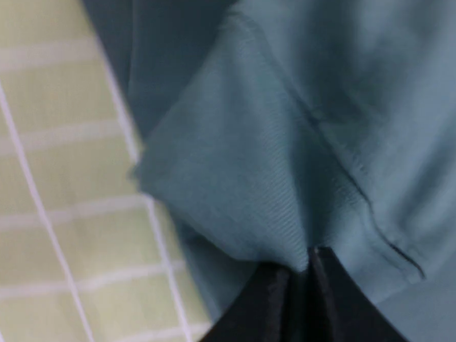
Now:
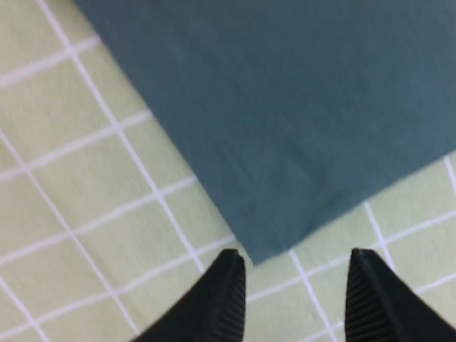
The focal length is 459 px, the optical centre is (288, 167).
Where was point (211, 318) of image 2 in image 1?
on the gripper
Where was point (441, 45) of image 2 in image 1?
out of view
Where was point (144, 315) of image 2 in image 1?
out of view
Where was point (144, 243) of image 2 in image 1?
out of view
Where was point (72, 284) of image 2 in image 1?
out of view
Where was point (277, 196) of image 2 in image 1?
out of view
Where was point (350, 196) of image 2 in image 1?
out of view
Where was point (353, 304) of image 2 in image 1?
on the gripper
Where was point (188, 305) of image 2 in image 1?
on the gripper
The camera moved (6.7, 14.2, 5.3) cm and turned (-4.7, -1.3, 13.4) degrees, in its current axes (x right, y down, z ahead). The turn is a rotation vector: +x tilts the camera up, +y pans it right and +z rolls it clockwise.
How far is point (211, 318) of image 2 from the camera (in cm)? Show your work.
Match in image 1: it moves with the camera, so can't triangulate
Depth ≈ 8.1 cm
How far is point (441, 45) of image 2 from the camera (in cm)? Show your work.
Match in image 1: out of view, so can't triangulate
Depth ≈ 21.8 cm
